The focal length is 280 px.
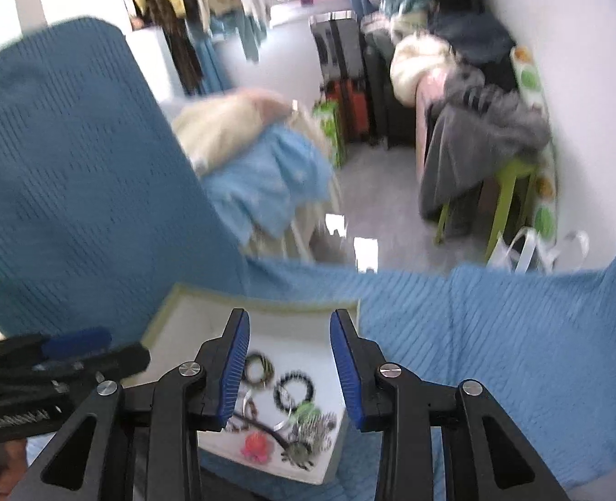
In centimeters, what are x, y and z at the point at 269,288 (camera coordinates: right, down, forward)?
(-6.3, 6.3, 45.8)

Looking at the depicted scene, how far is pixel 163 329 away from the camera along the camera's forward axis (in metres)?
0.314

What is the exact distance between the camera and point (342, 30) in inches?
45.87

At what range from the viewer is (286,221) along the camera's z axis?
66.6 centimetres

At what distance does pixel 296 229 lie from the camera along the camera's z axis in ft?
2.512

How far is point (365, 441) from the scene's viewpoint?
25.9 cm

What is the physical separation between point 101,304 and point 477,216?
1.242 metres

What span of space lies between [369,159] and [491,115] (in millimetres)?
1012

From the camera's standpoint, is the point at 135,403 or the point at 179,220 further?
the point at 179,220

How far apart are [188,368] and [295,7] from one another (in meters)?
2.267

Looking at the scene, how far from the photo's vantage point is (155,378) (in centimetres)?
29.2

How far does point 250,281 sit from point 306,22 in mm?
2071

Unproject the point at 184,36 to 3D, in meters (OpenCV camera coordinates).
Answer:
(-0.642, -1.160, 1.073)

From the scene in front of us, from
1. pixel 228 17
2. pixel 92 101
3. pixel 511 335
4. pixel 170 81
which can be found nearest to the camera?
pixel 92 101

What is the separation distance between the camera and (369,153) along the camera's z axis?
1.582 metres

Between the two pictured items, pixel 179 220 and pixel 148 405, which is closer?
pixel 148 405

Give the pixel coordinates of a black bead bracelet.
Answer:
(296, 390)

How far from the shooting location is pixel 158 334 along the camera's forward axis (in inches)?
12.08
